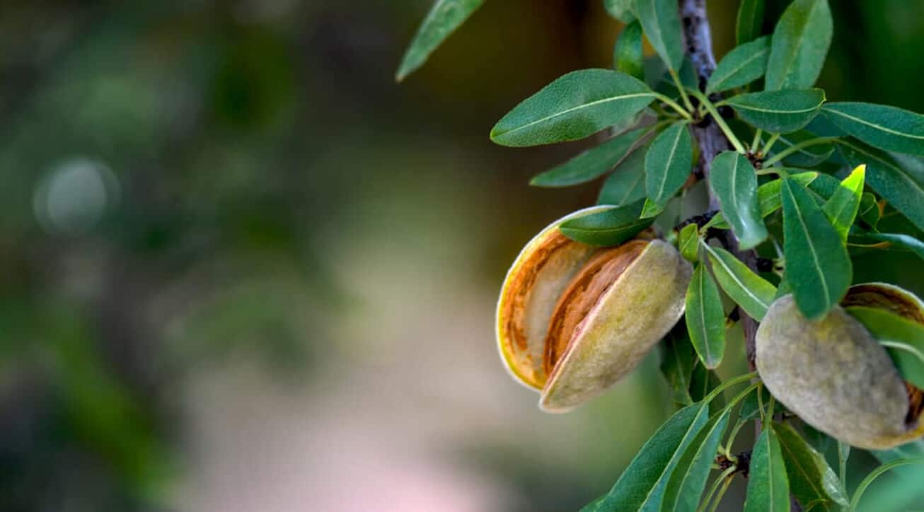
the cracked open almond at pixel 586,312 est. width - 3 centimetres.
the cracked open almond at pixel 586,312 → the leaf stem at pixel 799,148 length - 5 centimetres.
